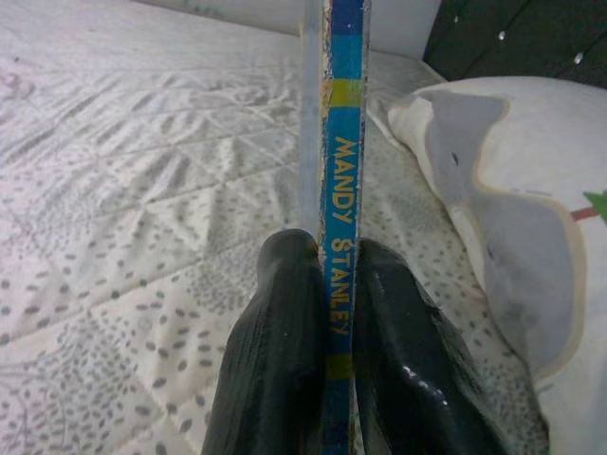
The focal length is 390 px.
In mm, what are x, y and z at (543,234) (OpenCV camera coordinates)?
(191, 7, 313)

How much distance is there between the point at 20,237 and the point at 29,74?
1.342ft

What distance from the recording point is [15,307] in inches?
10.47

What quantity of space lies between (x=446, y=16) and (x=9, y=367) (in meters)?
1.359

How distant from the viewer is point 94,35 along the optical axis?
2.689 feet

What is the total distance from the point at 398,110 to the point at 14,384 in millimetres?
643

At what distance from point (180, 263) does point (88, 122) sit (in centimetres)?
29.9

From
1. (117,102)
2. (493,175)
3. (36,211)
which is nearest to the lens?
(36,211)

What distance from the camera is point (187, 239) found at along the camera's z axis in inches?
14.13

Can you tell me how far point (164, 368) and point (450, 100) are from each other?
0.498 m

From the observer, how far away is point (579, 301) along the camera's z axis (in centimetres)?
26.6

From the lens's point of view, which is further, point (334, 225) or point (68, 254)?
point (68, 254)

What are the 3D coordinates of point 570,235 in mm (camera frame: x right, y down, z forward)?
(203, 8, 299)

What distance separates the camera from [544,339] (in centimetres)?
27.7

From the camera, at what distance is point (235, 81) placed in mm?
767

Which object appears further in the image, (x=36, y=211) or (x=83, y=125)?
(x=83, y=125)

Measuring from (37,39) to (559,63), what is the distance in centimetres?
99.5

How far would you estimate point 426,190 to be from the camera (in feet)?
1.851

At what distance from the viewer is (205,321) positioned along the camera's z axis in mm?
290

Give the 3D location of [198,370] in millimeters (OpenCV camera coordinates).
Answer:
(-73, 97, 257)

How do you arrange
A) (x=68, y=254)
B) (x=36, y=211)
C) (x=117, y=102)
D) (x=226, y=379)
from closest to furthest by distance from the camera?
1. (x=226, y=379)
2. (x=68, y=254)
3. (x=36, y=211)
4. (x=117, y=102)

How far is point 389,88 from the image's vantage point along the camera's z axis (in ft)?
3.181

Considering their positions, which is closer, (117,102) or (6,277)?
(6,277)
